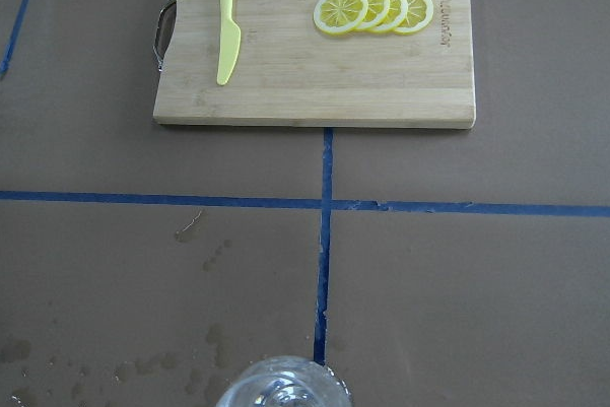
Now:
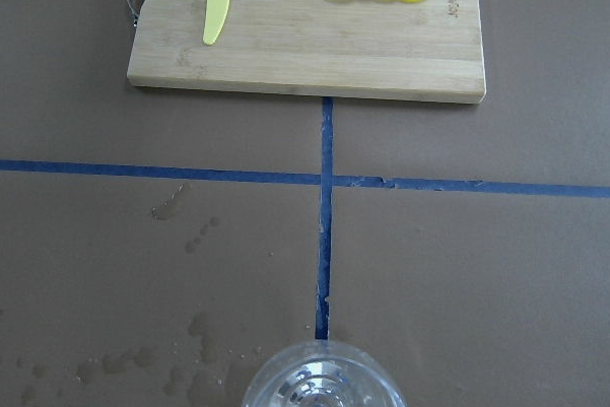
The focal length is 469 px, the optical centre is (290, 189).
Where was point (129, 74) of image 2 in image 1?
[155, 115]
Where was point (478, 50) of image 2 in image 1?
[469, 77]
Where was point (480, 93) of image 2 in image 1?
[470, 120]
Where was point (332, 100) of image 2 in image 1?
[332, 130]
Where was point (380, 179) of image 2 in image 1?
[375, 202]
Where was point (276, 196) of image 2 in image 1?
[281, 220]
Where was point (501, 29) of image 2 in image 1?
[496, 54]
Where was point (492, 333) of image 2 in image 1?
[476, 345]
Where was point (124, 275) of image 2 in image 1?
[152, 291]
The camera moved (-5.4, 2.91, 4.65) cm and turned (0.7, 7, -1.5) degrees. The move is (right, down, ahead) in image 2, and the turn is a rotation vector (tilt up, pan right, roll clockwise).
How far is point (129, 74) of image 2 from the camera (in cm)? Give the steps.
Match in image 1: (155, 115)
Lens distortion: small
Without the rotation = (155, 115) rotated by (-0.7, -7, 1.5) degrees = (93, 113)
Disparity in y = 113 - 74 = 39 px
Pixels from centre = 113 - 189 = -76 px
Depth = (focal length · move down - pixels from centre · move ahead) / disparity = (469 · 2.91 - (-76) · 4.65) / 39 = (1364.79 - (-353.4)) / 39 = 1718.19 / 39 = 44.1 cm
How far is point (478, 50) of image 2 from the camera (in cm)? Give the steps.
Match in image 1: (469, 77)
Lens distortion: small
Without the rotation = (469, 77) rotated by (-0.7, -7, 1.5) degrees = (408, 91)
Disparity in x = 408 - 478 = -70 px
Pixels from centre = 408 - 290 = 118 px
Depth = (focal length · move right - pixels from centre · move ahead) / disparity = (469 · (-5.4) - 118 · 4.65) / (-70) = (-2532.6 - 548.7) / (-70) = -3081.3 / (-70) = 44.0 cm
